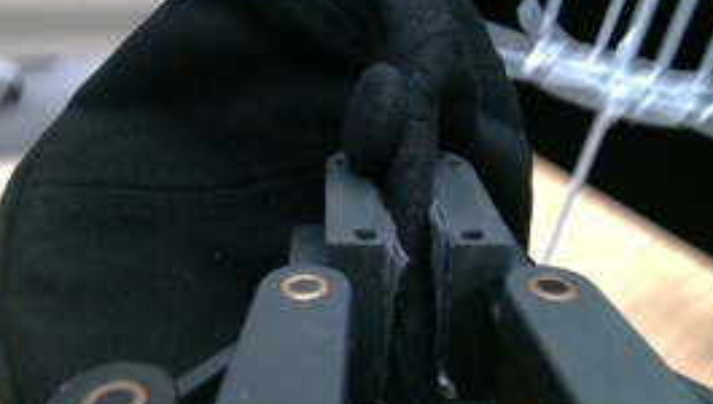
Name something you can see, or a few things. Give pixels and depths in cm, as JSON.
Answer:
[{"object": "black fabric", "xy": [235, 149], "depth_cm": 16.1}]

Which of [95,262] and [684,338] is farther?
[684,338]

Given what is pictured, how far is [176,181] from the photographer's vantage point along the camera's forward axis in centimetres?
16.0

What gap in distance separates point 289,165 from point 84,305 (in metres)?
0.063

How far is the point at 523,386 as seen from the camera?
0.234 ft

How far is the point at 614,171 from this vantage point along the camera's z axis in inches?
34.21

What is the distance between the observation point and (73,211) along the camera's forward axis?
0.155 m

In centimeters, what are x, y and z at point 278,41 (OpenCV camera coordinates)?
(-2.1, -4.3, 15.4)

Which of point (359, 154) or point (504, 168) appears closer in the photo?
point (359, 154)

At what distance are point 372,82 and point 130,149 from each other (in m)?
0.091

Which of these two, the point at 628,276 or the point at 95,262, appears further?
the point at 628,276

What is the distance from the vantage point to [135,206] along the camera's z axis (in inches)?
6.21

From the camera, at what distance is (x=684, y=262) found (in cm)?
64.3

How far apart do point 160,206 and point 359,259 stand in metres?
0.097

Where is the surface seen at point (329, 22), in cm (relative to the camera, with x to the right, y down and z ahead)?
(-0.7, -4.6, 14.8)

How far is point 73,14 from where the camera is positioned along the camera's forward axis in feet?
2.315

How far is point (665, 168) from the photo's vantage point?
81.8cm
